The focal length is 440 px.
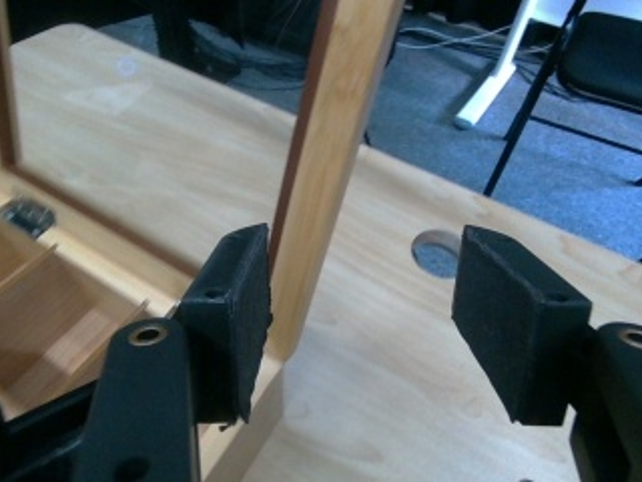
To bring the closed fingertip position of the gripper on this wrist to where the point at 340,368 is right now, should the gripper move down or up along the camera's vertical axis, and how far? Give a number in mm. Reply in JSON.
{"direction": "down", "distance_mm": 76}

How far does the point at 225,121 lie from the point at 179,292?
0.883 feet

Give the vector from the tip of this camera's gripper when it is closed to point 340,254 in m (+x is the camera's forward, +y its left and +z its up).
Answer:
(0.236, -0.007, -0.002)

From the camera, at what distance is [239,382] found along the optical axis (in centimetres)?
7.8

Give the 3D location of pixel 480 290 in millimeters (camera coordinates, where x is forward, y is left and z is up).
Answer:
(94, -34, -11)

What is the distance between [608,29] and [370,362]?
3.634 feet

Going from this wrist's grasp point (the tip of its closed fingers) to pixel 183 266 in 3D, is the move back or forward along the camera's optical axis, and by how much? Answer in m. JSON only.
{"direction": "forward", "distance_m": 0.115}

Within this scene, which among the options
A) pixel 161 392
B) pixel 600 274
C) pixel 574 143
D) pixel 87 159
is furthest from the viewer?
pixel 574 143

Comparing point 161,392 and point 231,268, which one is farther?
point 231,268

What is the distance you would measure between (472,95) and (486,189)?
0.583 metres

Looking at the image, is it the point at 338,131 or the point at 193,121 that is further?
the point at 193,121

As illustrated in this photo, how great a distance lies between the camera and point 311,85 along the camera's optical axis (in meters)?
0.153

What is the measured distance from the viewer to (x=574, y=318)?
73 mm

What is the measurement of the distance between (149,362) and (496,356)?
0.064m

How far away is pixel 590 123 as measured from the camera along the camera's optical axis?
1537 millimetres

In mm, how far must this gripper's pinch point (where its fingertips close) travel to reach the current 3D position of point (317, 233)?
69

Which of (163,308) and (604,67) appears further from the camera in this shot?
(604,67)

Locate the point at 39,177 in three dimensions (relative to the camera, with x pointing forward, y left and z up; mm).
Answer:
(264, 173, 39)

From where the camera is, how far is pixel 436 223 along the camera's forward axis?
37.4 centimetres

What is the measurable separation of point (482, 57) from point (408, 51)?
31.0 centimetres

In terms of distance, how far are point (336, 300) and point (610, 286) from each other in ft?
0.724

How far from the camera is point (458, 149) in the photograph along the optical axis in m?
1.413

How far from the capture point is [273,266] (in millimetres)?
192

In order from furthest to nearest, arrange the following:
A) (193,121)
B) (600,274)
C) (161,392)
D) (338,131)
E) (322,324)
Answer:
(193,121), (600,274), (322,324), (338,131), (161,392)

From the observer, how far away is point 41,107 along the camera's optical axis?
444mm

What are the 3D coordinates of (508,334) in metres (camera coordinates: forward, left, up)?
(0.082, -0.035, -0.018)

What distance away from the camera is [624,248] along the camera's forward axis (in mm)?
1180
